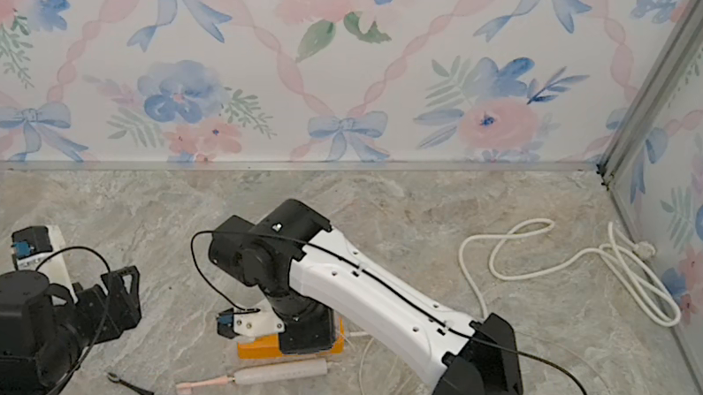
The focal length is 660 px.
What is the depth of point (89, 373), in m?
0.967
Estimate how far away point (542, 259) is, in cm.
110.2
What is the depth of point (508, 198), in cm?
118.9
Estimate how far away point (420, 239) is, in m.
1.136
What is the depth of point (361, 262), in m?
0.646
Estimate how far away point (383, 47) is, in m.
1.074
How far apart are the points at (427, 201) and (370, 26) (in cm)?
33.1
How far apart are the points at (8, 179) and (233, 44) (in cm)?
49.5
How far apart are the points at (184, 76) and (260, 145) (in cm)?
20.1
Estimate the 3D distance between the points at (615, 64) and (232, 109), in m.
0.649
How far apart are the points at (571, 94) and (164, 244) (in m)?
0.751
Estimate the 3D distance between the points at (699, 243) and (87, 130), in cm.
104.0
